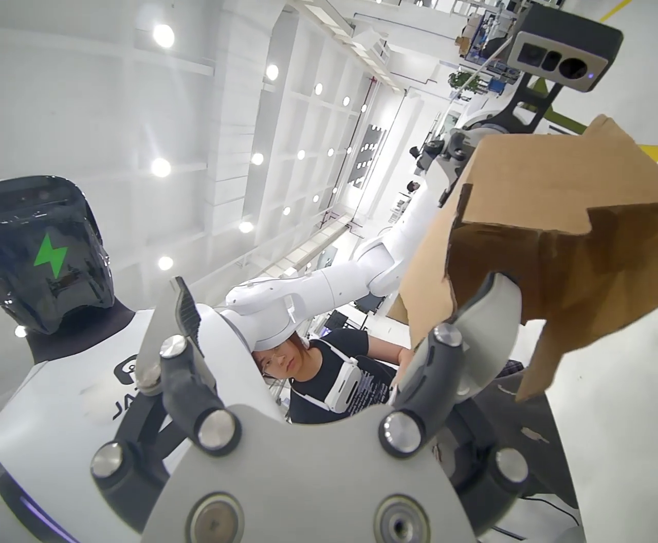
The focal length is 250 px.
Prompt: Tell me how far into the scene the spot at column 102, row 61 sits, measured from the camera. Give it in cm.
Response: 255.7 cm, roughly.

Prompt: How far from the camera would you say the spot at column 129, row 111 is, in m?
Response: Roughly 3.018 m from the viewpoint.

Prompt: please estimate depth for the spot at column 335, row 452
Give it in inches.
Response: It's roughly 2.1 in from the lens.

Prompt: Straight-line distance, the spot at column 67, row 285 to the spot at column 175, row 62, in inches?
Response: Best guess: 166.5 in.

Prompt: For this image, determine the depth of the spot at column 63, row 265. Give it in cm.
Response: The spot at column 63, row 265 sits about 31.4 cm away.

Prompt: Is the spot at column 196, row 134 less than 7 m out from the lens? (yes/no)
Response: yes

